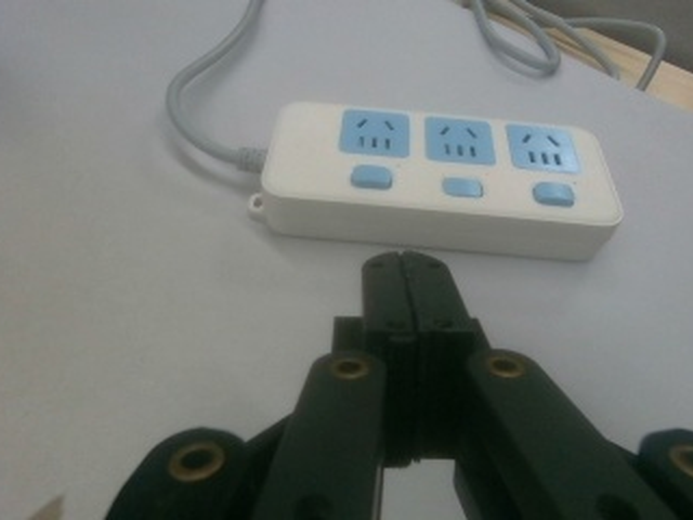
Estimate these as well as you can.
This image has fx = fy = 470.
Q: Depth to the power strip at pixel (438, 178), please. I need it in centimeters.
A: 21.7 cm
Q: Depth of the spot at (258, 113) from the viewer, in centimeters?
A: 28.6 cm
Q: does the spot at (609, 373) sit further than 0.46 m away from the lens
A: no
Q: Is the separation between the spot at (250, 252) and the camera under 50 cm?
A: yes
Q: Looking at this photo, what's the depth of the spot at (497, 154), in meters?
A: 0.229 m
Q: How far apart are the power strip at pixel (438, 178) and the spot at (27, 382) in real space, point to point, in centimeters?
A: 18.9 cm
